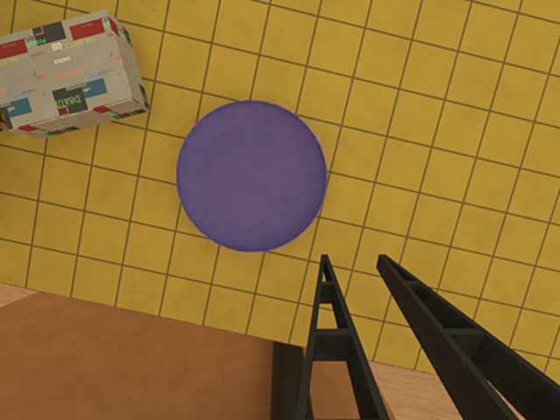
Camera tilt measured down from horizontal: 86°
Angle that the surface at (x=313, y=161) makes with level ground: 21°
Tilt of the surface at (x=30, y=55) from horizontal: 0°
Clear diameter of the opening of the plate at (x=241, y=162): 6in
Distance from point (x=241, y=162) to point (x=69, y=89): 6in
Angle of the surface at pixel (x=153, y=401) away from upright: 0°
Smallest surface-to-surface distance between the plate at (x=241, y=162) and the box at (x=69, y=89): 2in
